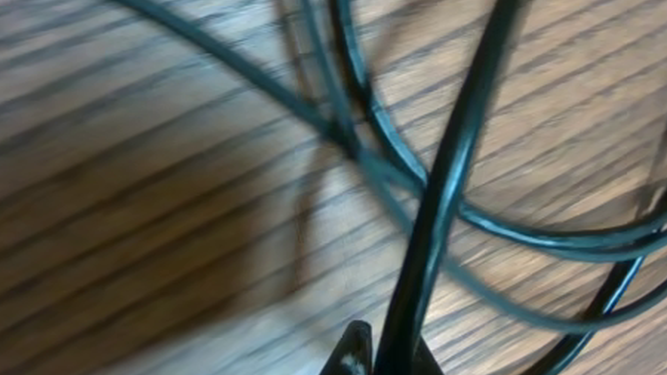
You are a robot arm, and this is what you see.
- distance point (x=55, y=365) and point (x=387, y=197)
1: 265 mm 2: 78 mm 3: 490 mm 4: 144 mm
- 2: 78 mm
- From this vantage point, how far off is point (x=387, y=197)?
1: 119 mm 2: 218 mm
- 1: 119 mm
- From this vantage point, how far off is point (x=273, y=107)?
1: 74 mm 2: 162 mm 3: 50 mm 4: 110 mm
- 4: 110 mm
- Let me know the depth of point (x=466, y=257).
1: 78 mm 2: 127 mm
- 2: 127 mm
